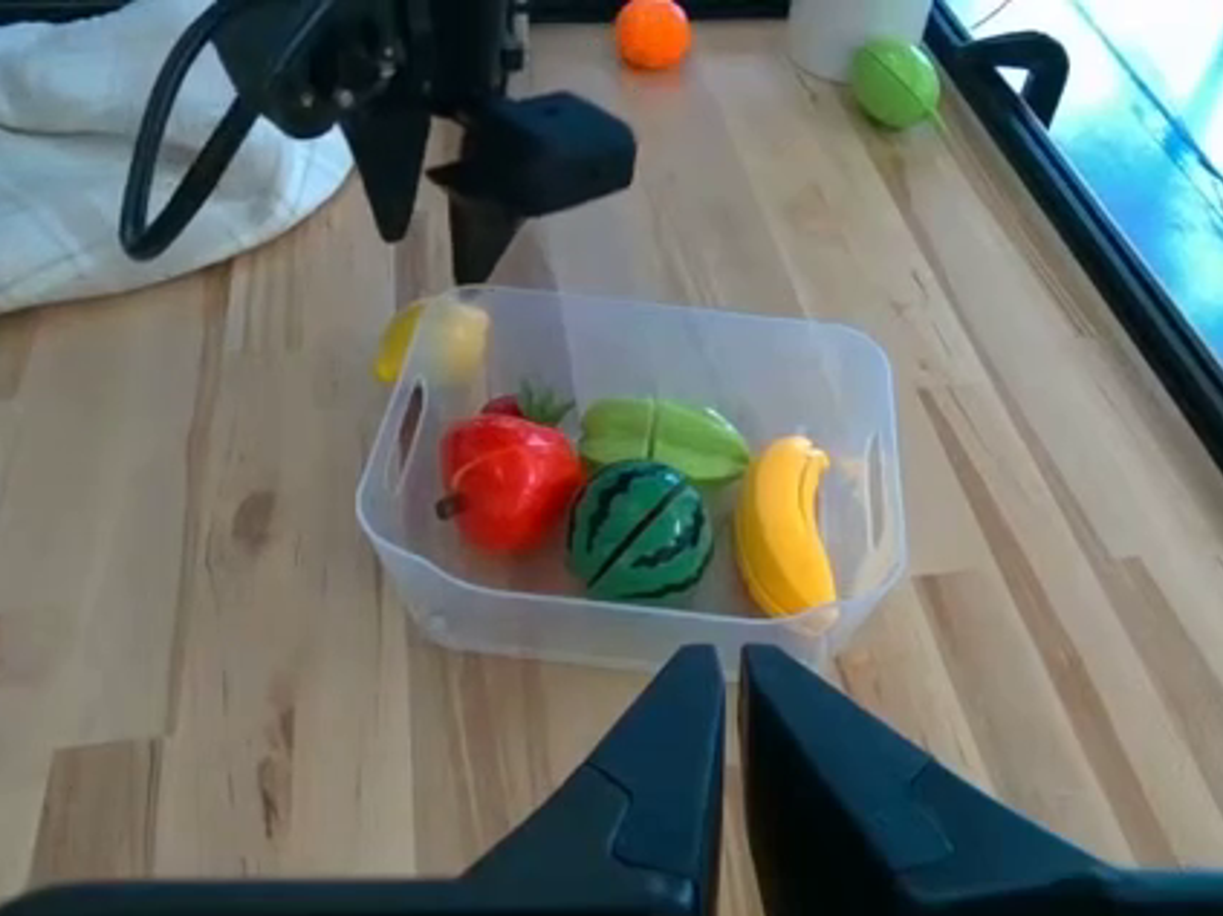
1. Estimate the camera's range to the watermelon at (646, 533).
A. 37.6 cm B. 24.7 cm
A
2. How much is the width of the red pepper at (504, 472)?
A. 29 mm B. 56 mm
B
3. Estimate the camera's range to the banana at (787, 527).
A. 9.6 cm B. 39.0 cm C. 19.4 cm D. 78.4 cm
B
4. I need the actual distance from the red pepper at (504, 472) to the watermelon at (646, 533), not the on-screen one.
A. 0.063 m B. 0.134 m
A
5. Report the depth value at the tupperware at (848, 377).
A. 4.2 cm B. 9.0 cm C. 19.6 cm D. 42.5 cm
D
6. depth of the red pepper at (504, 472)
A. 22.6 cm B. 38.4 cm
B
